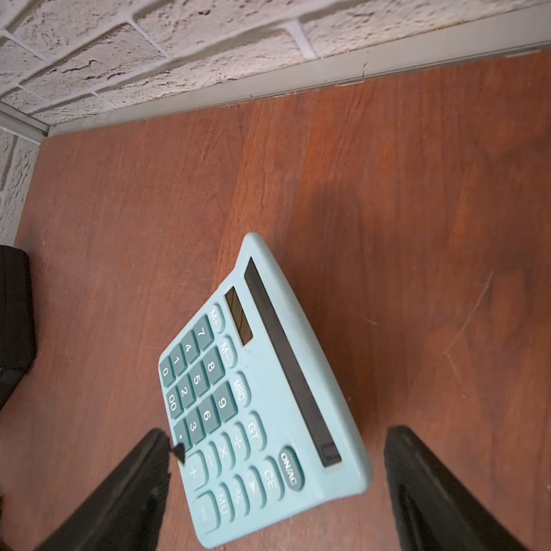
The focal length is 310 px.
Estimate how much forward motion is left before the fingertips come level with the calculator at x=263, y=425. Looks like 0.029 m.
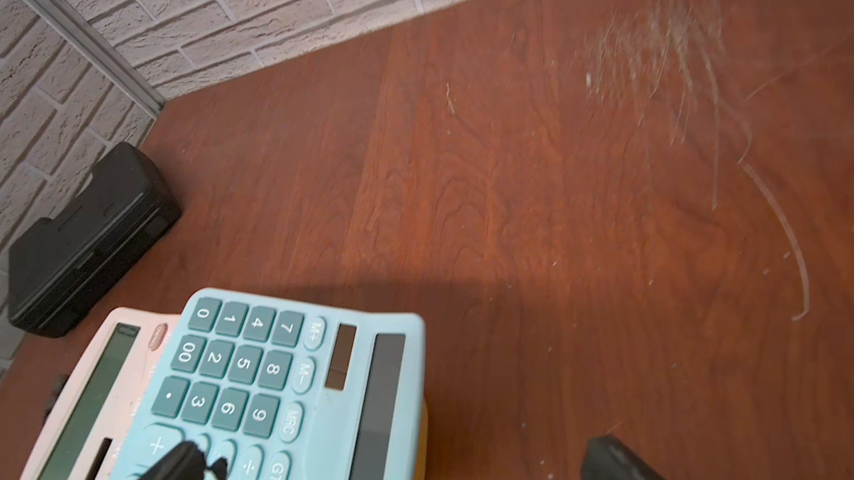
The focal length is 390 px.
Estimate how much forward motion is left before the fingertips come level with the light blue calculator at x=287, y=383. Looks like 0.090 m.
